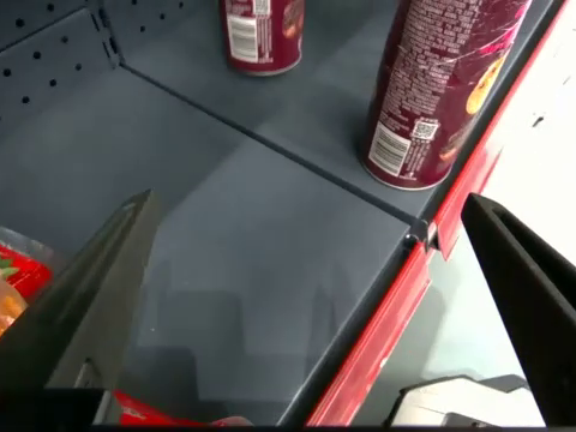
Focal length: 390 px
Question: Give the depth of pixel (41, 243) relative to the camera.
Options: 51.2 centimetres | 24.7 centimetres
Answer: 24.7 centimetres

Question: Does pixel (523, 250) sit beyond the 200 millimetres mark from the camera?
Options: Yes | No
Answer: No

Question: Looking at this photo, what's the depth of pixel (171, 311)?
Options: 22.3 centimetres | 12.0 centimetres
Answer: 22.3 centimetres

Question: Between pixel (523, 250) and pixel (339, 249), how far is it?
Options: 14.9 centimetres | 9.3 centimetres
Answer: 14.9 centimetres

